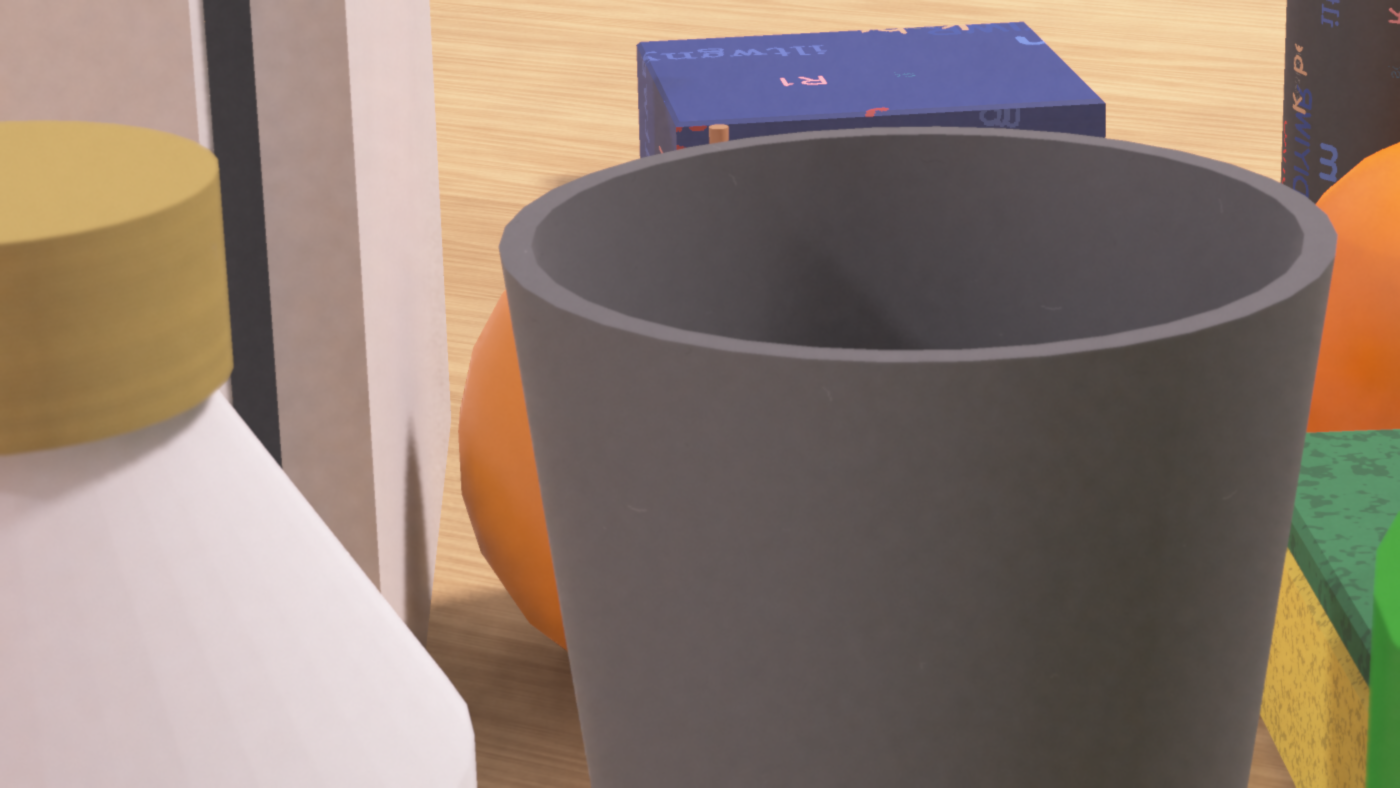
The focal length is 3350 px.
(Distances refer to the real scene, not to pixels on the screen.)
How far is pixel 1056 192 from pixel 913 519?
0.231 ft

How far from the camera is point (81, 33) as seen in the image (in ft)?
1.15

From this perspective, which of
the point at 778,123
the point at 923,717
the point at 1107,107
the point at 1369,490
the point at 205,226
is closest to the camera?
the point at 205,226

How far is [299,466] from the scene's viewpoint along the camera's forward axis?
378 millimetres

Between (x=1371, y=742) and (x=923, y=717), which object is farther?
(x=923, y=717)

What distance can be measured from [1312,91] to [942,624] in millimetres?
255

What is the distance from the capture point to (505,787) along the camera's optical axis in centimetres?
42.2

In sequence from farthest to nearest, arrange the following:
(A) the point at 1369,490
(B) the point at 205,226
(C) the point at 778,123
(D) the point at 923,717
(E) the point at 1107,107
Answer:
1. (E) the point at 1107,107
2. (C) the point at 778,123
3. (A) the point at 1369,490
4. (D) the point at 923,717
5. (B) the point at 205,226

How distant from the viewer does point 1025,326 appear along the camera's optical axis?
344 millimetres

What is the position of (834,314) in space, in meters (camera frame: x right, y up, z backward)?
(0.014, 0.008, -0.346)

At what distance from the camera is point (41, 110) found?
0.35m

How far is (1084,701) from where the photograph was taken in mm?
290

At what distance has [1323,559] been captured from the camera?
39.5 centimetres

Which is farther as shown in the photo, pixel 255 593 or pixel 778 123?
pixel 778 123

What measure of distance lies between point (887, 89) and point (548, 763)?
0.808ft

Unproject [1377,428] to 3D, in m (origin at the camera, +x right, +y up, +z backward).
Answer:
(0.093, -0.005, -0.459)

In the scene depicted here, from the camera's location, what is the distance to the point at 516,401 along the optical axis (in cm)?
42.2

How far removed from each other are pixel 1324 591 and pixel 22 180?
22.0cm

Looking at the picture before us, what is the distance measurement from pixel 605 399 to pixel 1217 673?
6.1 centimetres

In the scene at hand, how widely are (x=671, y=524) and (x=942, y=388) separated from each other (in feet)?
0.10

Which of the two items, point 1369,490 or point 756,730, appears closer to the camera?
point 756,730

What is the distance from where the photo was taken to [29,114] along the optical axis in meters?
0.35

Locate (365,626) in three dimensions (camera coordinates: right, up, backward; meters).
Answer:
(-0.022, -0.015, -0.215)
